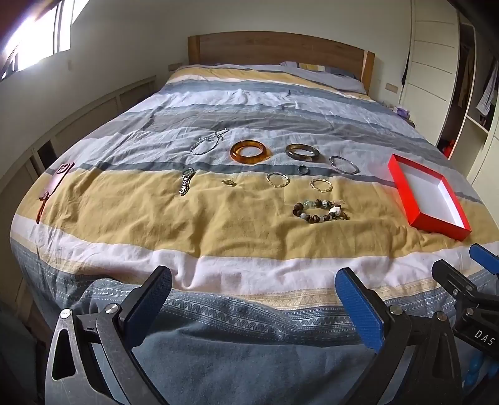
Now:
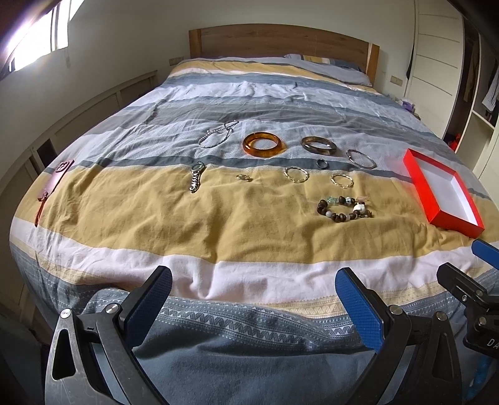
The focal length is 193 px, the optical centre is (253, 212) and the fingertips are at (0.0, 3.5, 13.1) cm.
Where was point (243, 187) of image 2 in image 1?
[226, 191]
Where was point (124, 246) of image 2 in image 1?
[119, 241]
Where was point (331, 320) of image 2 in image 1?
[298, 312]
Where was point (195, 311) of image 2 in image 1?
[176, 299]
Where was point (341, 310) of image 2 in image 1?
[307, 304]
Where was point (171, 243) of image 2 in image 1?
[161, 240]
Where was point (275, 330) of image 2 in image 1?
[246, 318]
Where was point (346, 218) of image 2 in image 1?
[319, 219]
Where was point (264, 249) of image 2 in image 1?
[241, 246]
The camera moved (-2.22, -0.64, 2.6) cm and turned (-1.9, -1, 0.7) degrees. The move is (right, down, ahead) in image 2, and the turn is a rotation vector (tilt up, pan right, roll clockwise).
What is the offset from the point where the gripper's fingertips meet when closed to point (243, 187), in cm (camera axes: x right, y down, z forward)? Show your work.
Match in image 1: (226, 191)
Lens distortion: small
Without the rotation = (226, 191) rotated by (1.9, 1, -0.7) degrees = (229, 185)
Shift in x = 229 − 243 = -14 px
Pixels from centre = 229 − 253 = -24 px
Depth = (focal length × move right − pixels from centre × move ahead) / shift = (193 × (-2.22) − (-24) × 2.6) / (-14) = (-428.46 − (-62.4)) / (-14) = -366.06 / (-14) = 26.1 cm
Right of the camera = (x − centre x) × depth / focal length = (243 − 253) × 26.1 / 193 = -1.4 cm
Down from the camera = (y − centre y) × depth / focal length = (187 − 212) × 26.1 / 193 = -3.4 cm
Offset = (right, down, depth) − fingertips = (-1.4, -3.4, 26.1) − (0.0, 3.5, 13.1) = (-1.4, -6.9, 13.0) cm
Is that point where the fingertips would close? no
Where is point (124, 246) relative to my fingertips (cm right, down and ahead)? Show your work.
Match in image 1: (119, 241)
Lens distortion: too large to triangulate
Estimated depth ≈ 20.5 cm
Right of the camera ≈ -16.7 cm
Down from the camera ≈ 4.4 cm
Offset = (right, down, depth) − fingertips = (-16.7, 4.4, 20.5) − (0.0, 3.5, 13.1) = (-16.7, 0.9, 7.4) cm
Is that point where the fingertips would close? no
